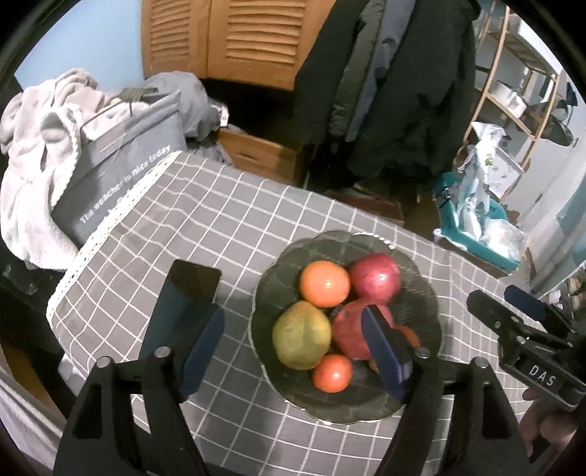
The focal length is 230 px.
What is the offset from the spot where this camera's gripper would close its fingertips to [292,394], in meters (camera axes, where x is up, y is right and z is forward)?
(-0.121, 0.001, 0.071)

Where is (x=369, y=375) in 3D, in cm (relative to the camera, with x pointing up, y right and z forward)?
(-16.4, 9.9, 24.0)

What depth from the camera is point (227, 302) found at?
277 mm

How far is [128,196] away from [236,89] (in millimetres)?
681

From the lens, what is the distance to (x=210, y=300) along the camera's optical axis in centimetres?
26.2

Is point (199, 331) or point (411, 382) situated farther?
point (199, 331)

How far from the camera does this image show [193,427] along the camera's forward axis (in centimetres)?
17.0

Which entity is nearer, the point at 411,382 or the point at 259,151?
the point at 411,382

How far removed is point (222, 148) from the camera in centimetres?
77.7

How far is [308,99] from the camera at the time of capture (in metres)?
0.471

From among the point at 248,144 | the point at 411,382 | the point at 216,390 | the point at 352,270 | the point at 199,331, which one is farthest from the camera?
the point at 248,144

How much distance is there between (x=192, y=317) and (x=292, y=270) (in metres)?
0.141

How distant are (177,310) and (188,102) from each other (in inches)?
22.59

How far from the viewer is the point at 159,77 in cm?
46.3

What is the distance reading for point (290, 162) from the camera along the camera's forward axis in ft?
2.415

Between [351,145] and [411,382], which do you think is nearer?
[411,382]

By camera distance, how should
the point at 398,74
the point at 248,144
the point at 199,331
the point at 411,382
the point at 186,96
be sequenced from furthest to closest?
the point at 248,144
the point at 186,96
the point at 398,74
the point at 199,331
the point at 411,382

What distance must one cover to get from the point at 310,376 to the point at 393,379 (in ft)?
0.628

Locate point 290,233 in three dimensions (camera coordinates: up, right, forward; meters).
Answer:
(0.021, -0.001, 0.342)

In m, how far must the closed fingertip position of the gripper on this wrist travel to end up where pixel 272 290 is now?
0.128

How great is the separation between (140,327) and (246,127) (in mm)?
804

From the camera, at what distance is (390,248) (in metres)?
0.296

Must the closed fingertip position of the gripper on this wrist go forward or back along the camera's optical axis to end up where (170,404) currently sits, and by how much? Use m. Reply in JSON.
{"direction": "back", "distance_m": 0.085}

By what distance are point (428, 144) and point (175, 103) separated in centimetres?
62.2

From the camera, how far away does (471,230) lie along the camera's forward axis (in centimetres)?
48.3

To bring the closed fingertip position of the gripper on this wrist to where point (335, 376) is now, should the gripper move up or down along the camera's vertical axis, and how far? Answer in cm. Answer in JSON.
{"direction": "down", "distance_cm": 10.2}

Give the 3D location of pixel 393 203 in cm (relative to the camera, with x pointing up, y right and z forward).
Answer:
(16.2, 37.7, 75.7)
